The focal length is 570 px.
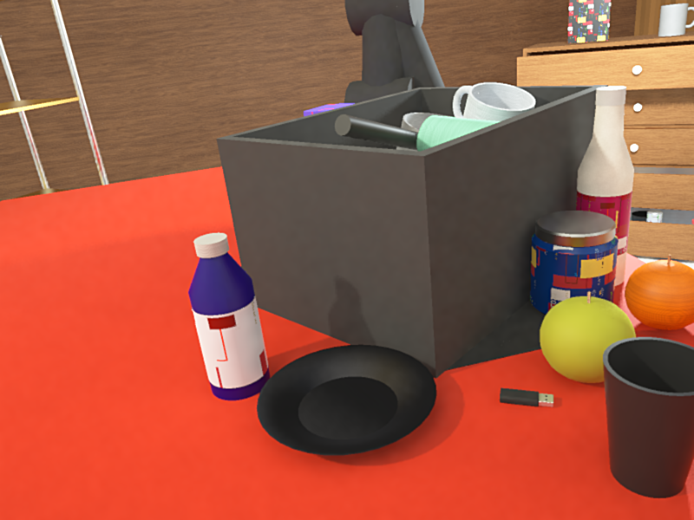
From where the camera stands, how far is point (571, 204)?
71.3 centimetres

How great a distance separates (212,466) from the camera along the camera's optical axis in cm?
47.2

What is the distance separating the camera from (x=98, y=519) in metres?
0.432

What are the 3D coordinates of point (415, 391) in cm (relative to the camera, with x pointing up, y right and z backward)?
(-12.0, 6.2, -51.7)

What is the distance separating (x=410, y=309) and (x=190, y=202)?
847 mm

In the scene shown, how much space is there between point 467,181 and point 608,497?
0.921 feet

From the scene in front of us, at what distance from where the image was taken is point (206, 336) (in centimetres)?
53.2

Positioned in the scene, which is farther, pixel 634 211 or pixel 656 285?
pixel 634 211

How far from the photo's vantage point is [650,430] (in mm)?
369

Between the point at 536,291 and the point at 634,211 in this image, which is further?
the point at 634,211

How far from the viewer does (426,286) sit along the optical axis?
1.700 feet

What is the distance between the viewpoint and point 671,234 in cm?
211.1

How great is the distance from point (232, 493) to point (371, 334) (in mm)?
219

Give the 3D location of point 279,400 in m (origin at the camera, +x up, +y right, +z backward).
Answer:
(-0.131, -0.062, -0.525)

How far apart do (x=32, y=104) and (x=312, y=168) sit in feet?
4.239

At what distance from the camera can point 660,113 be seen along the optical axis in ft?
7.069

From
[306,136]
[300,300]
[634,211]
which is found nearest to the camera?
[300,300]
